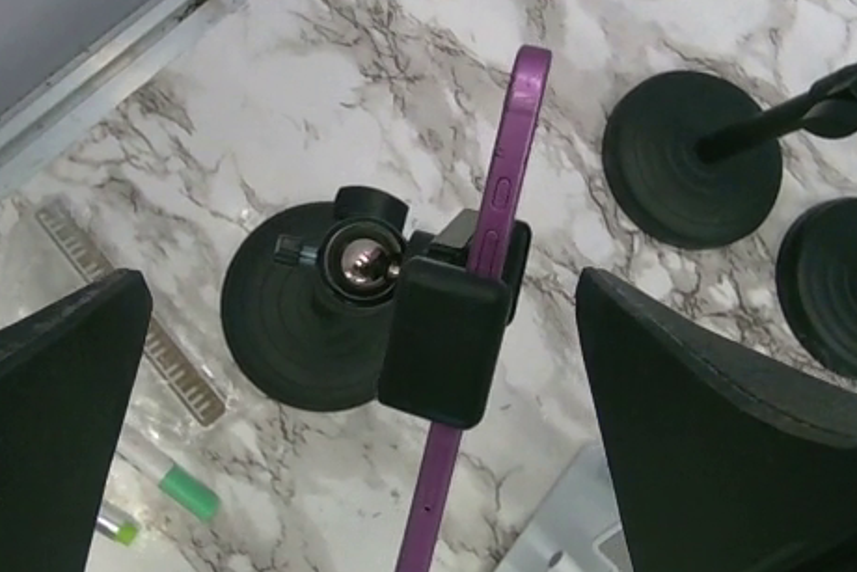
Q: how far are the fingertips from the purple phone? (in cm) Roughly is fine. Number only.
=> 6
